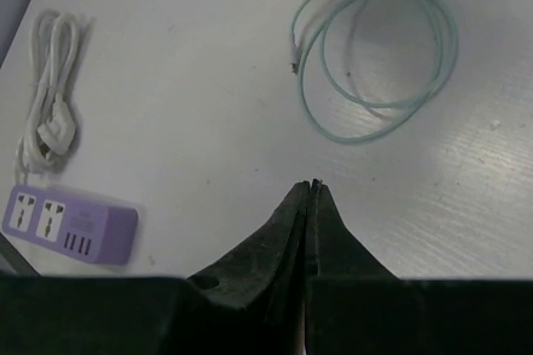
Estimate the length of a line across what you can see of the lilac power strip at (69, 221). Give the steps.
Physical span ≈ 5.1 cm
Opposite edges: (62, 253), (77, 194)
Span in pixels = √((77 - 62)² + (253 - 194)²) = 61 px
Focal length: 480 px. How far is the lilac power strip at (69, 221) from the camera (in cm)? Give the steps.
Depth = focal length × physical span / span in pixels = 480 × 5.1 / 61 = 40.1 cm
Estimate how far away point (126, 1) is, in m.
0.500
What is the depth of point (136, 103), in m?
0.451
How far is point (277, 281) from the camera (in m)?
0.075
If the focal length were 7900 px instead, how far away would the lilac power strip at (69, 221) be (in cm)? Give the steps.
Depth = focal length × physical span / span in pixels = 7900 × 5.1 / 61 = 660.5 cm
